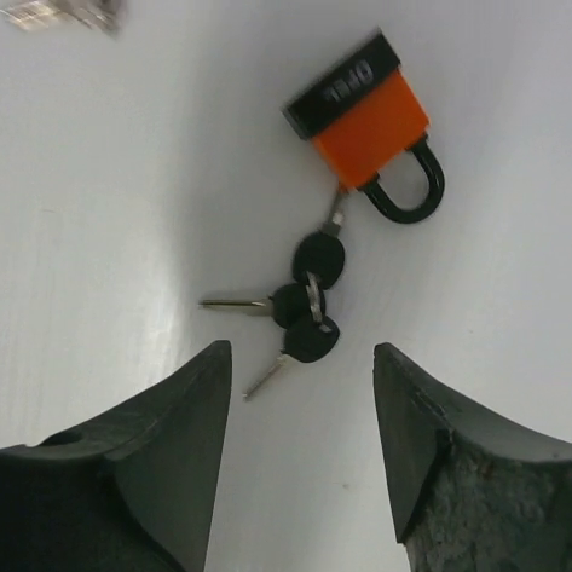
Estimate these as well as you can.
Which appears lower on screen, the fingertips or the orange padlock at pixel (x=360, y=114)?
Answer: The fingertips.
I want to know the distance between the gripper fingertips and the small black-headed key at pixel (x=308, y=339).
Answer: 53mm.
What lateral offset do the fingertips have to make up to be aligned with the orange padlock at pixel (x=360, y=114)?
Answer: 21mm to the right.
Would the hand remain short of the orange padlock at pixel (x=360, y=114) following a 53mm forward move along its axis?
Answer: Yes.
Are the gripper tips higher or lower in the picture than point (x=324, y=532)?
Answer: Higher.
